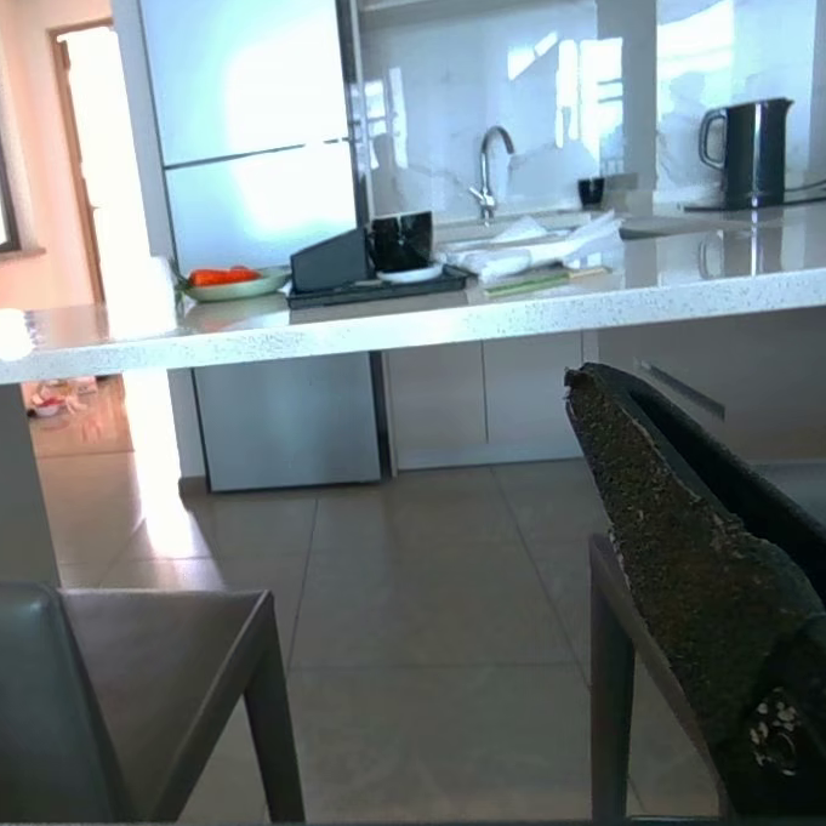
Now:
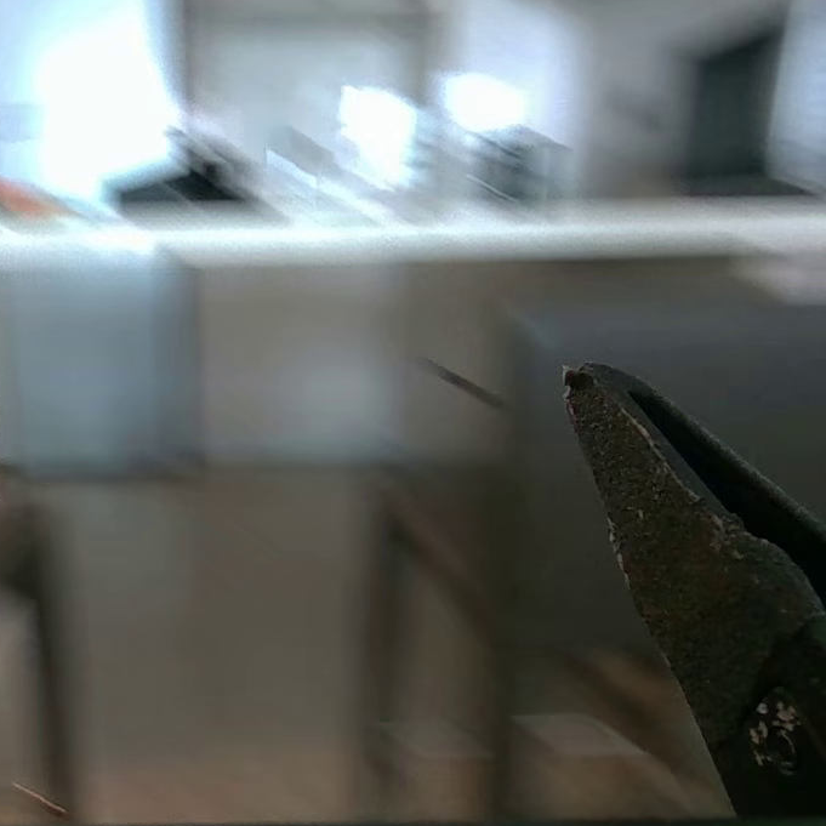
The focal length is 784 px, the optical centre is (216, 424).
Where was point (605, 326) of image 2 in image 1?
[824, 480]
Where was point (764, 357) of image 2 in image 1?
out of view
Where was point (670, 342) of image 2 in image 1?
out of view
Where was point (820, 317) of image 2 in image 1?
out of view
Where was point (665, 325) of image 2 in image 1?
out of view
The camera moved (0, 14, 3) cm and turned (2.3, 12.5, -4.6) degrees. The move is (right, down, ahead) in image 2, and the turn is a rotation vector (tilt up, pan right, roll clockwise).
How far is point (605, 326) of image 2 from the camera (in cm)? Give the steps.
In image 1: (824, 480)
Lens distortion: small
With the camera's turn undone = (824, 480) rotated by (-2.3, -12.5, 4.6) degrees = (582, 539)
Parallax in y = 539 - 326 = 213 px
Pixels from centre = 539 - 424 = 115 px
Depth = (focal length · move down - pixels from centre · move ahead) / parallax = (784 · 14 - 115 · 3) / 213 = (10976 - 345) / 213 = 10631 / 213 = 49.9 cm
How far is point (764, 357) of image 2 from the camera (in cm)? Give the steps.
In image 1: out of view, so can't triangulate
Depth by eye ≈ 49.1 cm
